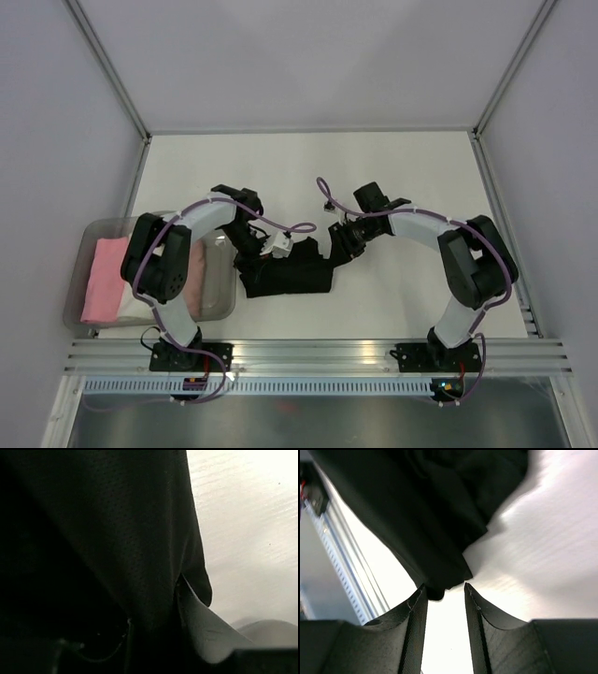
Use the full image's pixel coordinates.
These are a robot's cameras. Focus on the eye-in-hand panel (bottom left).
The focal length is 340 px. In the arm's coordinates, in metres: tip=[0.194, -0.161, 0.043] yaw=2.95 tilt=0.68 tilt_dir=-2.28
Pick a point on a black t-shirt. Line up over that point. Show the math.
Black t-shirt: at (53, 461)
Where the gripper would land: (130, 553)
Gap right in the picture ≈ -0.041 m
Gap up in the picture ≈ 0.054 m
Picture right, in the arm's axes = (cos(yaw), sin(yaw)) = (cos(2.95), sin(2.95)) = (-0.982, 0.190)
Picture up, in the arm's axes = (-sin(yaw), cos(yaw)) = (-0.190, -0.982)
Move = gap right × picture right + gap up × picture up = -0.041 × (-0.982, 0.190) + 0.054 × (-0.190, -0.982) = (0.030, -0.061) m
Goal = tip + move = (0.194, -0.161) + (0.030, -0.061) = (0.224, -0.222) m
Distance to move = √(0.030² + (-0.061)²) = 0.068 m
Lined up before the move (within 0.02 m)? 0.068 ≥ 0.02, so no
